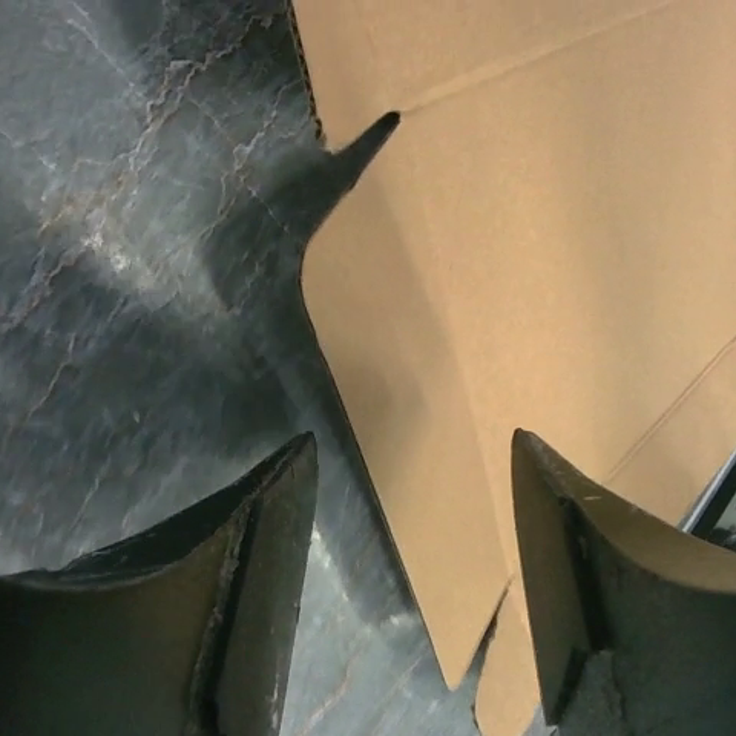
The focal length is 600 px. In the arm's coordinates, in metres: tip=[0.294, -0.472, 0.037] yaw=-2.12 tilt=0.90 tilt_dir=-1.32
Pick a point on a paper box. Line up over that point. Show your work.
Paper box: at (558, 259)
Going straight down, the gripper lands at: (388, 438)
Gap right in the picture ≈ 0.087 m
Gap up in the picture ≈ 0.039 m
Picture right, in the arm's axes = (cos(yaw), sin(yaw)) = (cos(-2.12), sin(-2.12)) = (-0.522, -0.853)
Picture up, in the arm's axes = (-sin(yaw), cos(yaw)) = (0.853, -0.522)
Move = gap right × picture right + gap up × picture up = 0.087 × (-0.522, -0.853) + 0.039 × (0.853, -0.522) = (-0.012, -0.095) m
Target = tip + move = (0.294, -0.472) + (-0.012, -0.095) = (0.282, -0.567) m
Length of the move = √((-0.012)² + (-0.095)²) = 0.096 m
Lined up before moving (within 0.02 m)? 0.096 ≥ 0.02, so no
